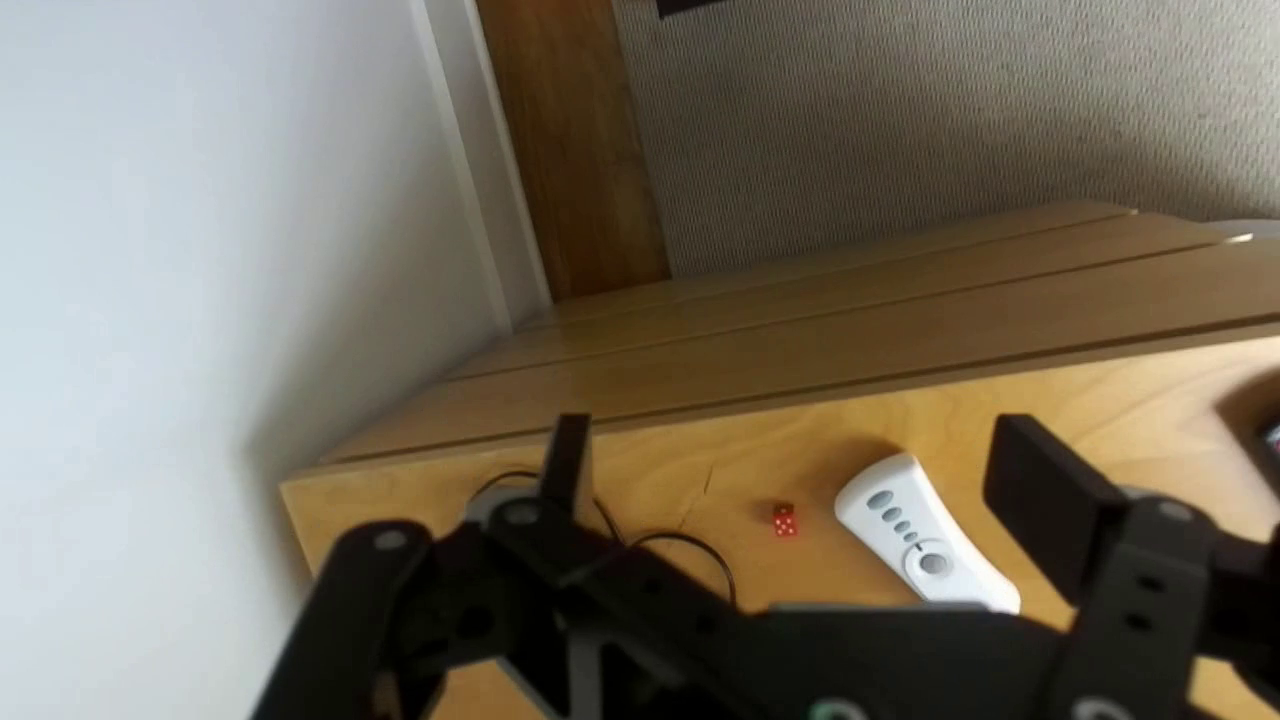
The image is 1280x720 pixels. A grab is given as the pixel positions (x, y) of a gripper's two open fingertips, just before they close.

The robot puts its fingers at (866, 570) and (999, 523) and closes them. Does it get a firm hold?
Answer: Yes

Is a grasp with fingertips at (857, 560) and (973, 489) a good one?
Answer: Yes

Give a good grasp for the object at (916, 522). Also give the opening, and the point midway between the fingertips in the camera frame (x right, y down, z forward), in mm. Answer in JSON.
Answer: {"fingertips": [[876, 563], [974, 512]], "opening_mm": 71, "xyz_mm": [181, 114, 475]}

